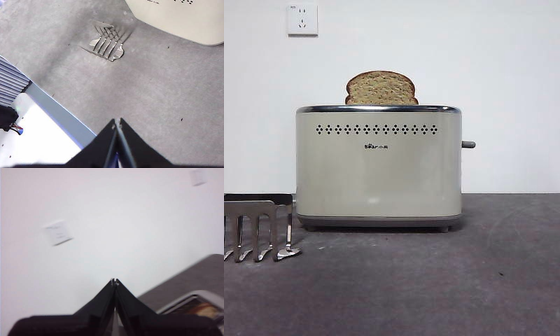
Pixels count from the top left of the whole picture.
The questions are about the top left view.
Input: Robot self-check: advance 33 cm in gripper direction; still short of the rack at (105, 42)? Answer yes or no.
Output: Yes
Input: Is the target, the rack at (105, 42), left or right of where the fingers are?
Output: It's left for the rack at (105, 42).
